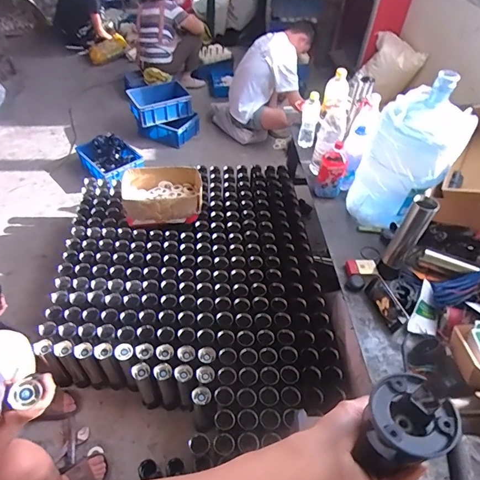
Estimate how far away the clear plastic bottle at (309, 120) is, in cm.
161.7
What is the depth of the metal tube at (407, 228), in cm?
109.9
